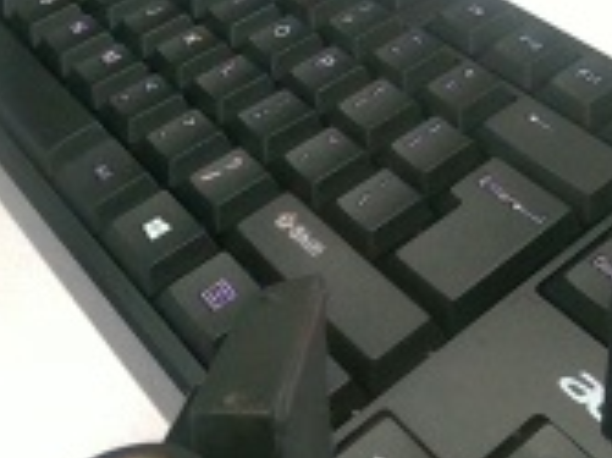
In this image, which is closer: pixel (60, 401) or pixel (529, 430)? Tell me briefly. Pixel (529, 430) sits closer.
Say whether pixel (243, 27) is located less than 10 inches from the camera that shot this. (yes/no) Yes
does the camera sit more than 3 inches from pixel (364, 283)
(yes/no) Yes
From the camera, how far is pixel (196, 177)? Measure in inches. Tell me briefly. That's 7.0 inches.
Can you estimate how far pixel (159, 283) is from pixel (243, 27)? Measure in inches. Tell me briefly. ~3.3 inches
